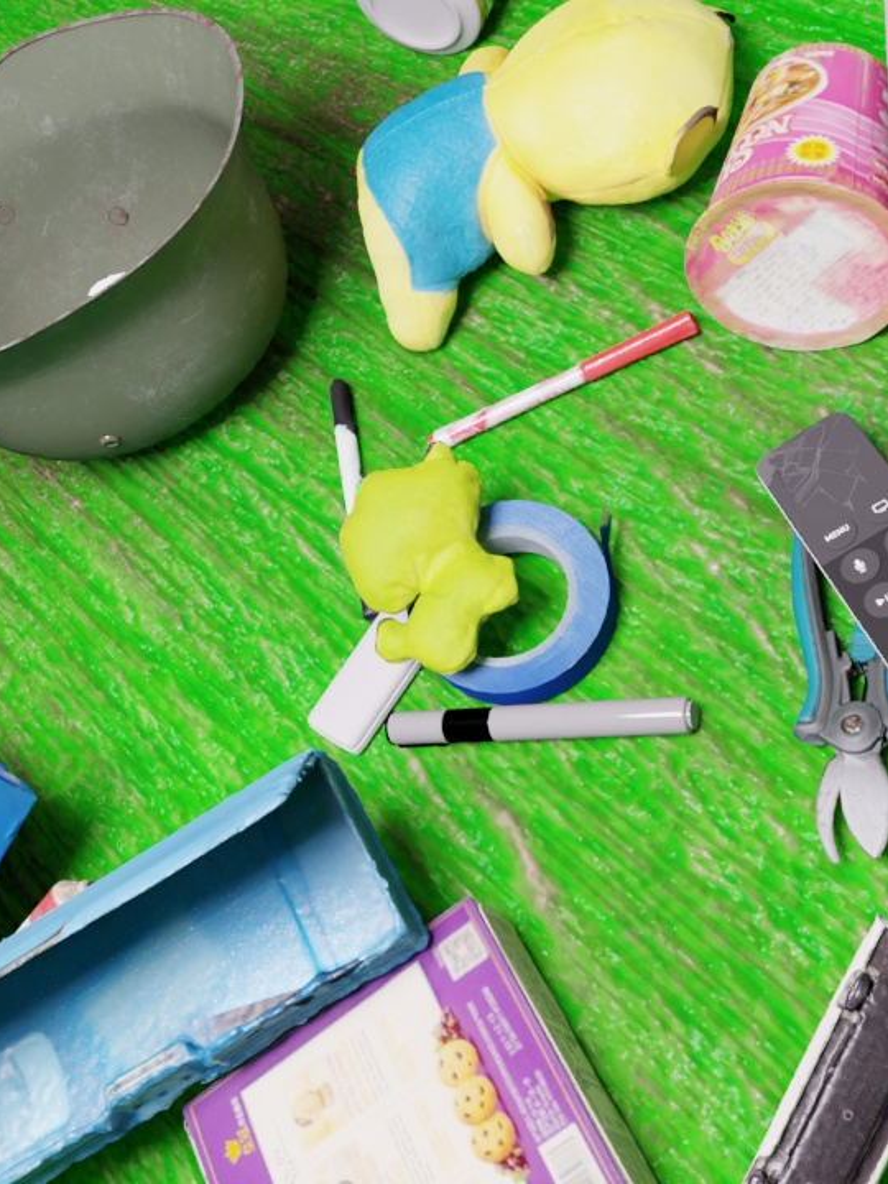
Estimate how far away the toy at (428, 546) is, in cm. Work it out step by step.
Edges: (387, 469), (465, 669)
Real size parallel to the image plane ≈ 9.3 cm
Size in the image = √((465 − 387)² + (669 − 469)²) = 215 px
Focal length ≈ 1510 px
Distance = focal length × real size ÷ size in the image = 1510 × 9.3 ÷ 215 = 65.3 cm
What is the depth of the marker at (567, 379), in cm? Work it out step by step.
Edges: (432, 445), (695, 317)
Real size parallel to the image plane ≈ 14.0 cm
Size in the image = √((695 − 432)² + (445 − 317)²) = 292 px
Distance = focal length × real size ÷ size in the image = 1510 × 14.0 ÷ 292 = 72.4 cm
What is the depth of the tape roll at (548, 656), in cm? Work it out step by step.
Edges: (530, 500), (530, 703)
Real size parallel to the image plane ≈ 8.9 cm
Size in the image = 703 − 500 = 203 px
Distance = focal length × real size ÷ size in the image = 1510 × 8.9 ÷ 203 = 66.2 cm
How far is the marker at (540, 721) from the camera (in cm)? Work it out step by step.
Edges: (384, 729), (698, 715)
Real size parallel to the image plane ≈ 13.3 cm
Size in the image = √((698 − 384)² + (729 − 715)²) = 314 px
Distance = focal length × real size ÷ size in the image = 1510 × 13.3 ÷ 314 = 64.0 cm
